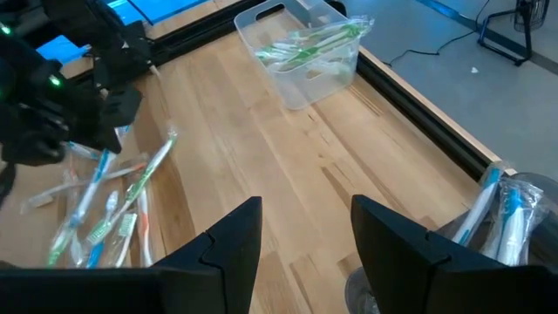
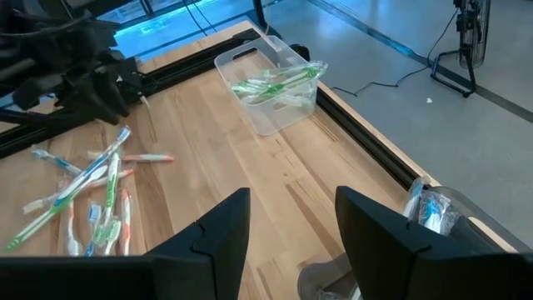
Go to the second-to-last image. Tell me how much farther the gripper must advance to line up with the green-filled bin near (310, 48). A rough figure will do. Moving straight along its axis, the tool tip reaches the level of the green-filled bin near (310, 48) after 36 cm.
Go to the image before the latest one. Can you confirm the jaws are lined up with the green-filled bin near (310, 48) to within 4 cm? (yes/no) no
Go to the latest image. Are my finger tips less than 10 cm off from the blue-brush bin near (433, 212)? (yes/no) no
